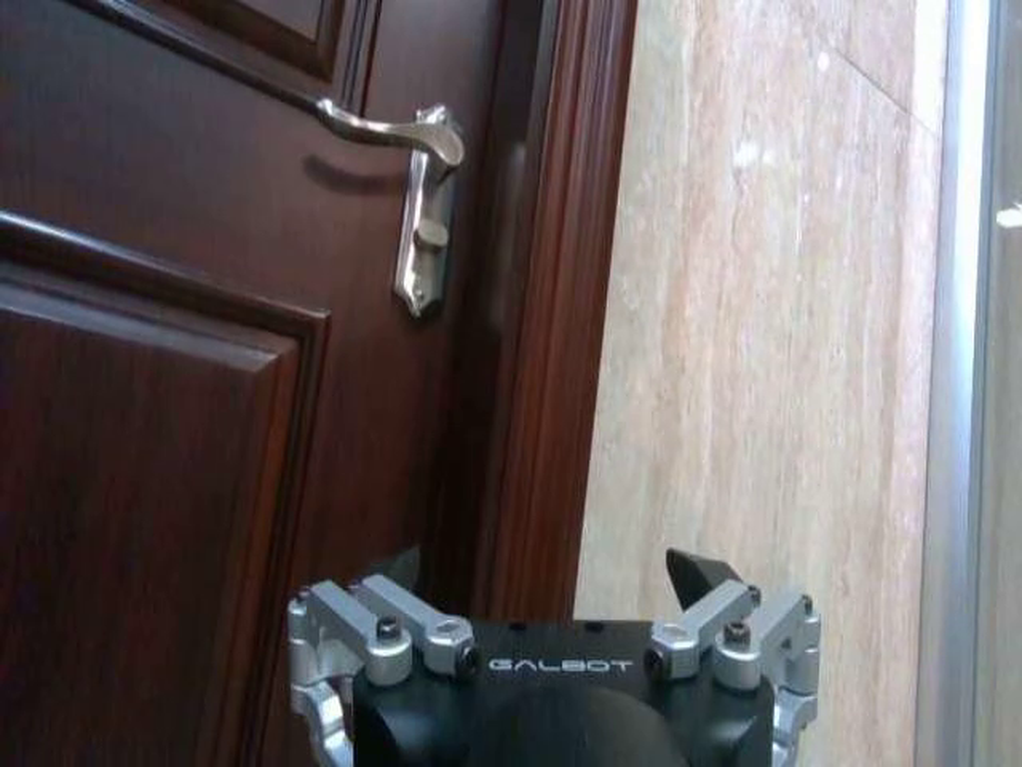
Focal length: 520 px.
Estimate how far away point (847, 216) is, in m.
0.565
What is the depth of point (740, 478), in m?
0.476
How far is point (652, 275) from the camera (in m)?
0.443
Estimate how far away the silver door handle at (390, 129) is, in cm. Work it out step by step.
True size ≈ 11.7 cm
Endpoints: (316, 105), (464, 154)
Size in the image = √((464 − 316)² + (154 − 105)²) = 156 px
Distance = focal length × true size ÷ size in the image = 520 × 11.7 ÷ 156 = 39.0 cm
